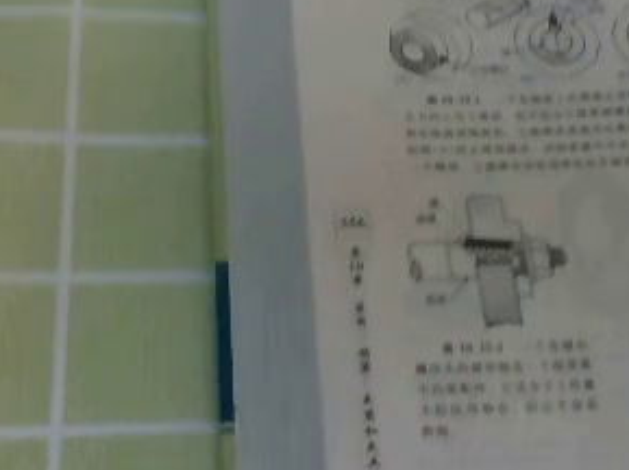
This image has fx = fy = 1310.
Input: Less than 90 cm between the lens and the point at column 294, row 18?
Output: Yep.
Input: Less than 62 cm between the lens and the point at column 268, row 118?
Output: Yep.
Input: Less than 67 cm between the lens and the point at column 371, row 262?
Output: Yep.
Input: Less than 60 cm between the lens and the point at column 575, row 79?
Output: Yep.
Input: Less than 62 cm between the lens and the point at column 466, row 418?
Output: Yep.
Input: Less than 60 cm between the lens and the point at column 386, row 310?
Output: Yep.
